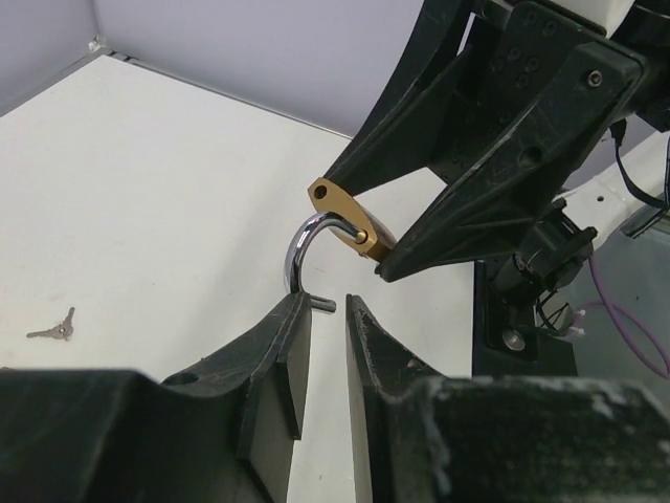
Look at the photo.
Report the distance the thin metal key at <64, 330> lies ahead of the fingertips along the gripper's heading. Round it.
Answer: The thin metal key at <64, 330> is 11 centimeters ahead.
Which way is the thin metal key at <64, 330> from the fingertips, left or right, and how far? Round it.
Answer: From here, 27 centimeters to the left.
